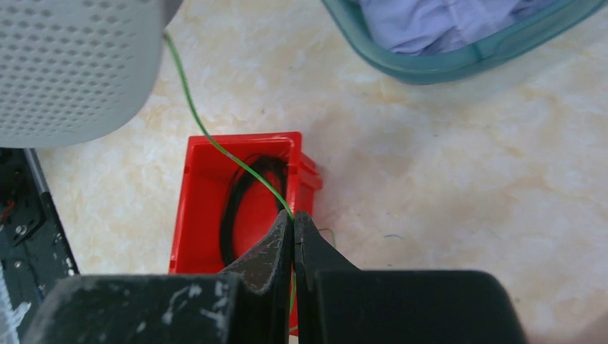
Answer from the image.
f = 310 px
**How far from the camera would you say the spot at pixel (323, 206) is?
A: 153 mm
B: 330 mm**
B

**Report the depth value at the spot at pixel (535, 280).
A: 258 mm
B: 119 mm**
A

**Q: distance between the spot at pixel (323, 206) and the spot at pixel (535, 280)?
A: 104 mm
B: 197 mm**
B

**Depth ordering question: the spot at pixel (118, 147) in front of the spot at pixel (84, 42) relative to the camera?
A: Yes
B: No**
B

**Quick one: the spot at pixel (284, 41) or the spot at pixel (447, 259), which is farther out from the camera?
A: the spot at pixel (284, 41)
B: the spot at pixel (447, 259)**
A

**From the camera, how far is the spot at pixel (520, 75)?
A: 294 mm
B: 154 mm
C: 562 mm**
A

**If you measured straight from the spot at pixel (118, 147) to the spot at pixel (447, 259) with a ruler, what would you get?
A: 244 mm
B: 72 mm
C: 133 mm
D: 448 mm**
D

